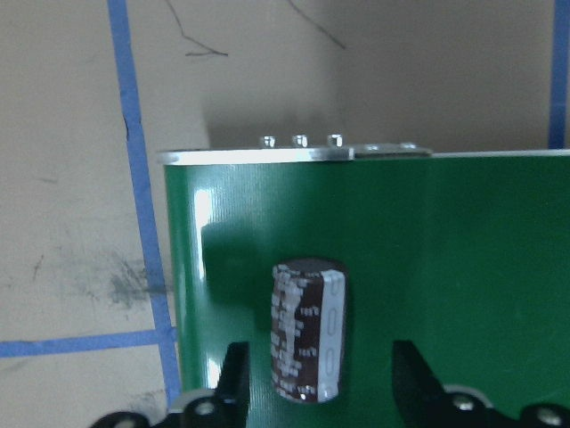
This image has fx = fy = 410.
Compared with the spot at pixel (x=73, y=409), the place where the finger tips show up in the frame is higher.
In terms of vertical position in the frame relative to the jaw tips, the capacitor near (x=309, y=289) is further up.
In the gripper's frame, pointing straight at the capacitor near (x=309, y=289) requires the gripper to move up.
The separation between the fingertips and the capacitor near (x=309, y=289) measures 29 millimetres.
